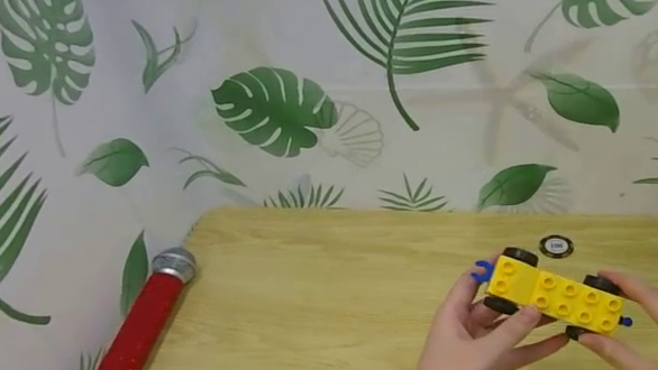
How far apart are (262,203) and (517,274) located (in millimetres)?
488

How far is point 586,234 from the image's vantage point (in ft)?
2.19

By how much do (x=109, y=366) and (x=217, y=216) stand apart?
270 mm

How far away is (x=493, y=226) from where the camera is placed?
2.344ft

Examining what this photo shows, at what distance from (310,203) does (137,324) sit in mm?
267

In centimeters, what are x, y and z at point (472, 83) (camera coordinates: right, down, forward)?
(15.7, -12.3, 61.8)

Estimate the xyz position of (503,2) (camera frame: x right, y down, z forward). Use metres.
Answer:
(0.168, -0.196, 0.541)

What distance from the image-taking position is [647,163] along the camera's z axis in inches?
24.63

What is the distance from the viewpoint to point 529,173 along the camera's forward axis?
68.5 cm

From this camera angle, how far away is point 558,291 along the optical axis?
15.69 inches

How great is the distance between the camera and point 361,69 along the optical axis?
637mm

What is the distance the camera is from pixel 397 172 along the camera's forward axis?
0.74 meters

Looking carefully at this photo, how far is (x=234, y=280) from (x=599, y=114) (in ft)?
1.58

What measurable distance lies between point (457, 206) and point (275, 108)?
26.6 centimetres

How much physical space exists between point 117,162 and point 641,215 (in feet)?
1.99

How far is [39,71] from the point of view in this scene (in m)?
0.54

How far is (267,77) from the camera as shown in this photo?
678 millimetres

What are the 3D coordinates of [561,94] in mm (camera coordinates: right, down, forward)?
(249, -108, 594)
